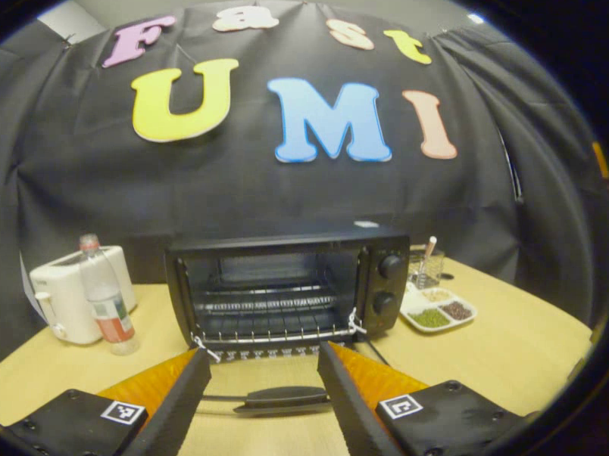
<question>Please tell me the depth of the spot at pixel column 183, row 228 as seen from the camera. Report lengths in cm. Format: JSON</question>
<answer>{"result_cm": 61.7}</answer>
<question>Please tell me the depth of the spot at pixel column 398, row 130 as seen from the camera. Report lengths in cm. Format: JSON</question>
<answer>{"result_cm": 70.2}</answer>
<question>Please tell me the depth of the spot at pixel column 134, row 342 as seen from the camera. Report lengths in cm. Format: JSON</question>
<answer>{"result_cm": 30.6}</answer>
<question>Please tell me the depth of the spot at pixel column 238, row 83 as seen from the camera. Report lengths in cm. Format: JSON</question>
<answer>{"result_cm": 59.7}</answer>
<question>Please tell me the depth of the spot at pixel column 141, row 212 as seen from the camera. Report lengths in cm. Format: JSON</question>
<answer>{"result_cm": 58.1}</answer>
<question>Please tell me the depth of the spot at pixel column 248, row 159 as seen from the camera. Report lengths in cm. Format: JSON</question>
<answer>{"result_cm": 62.8}</answer>
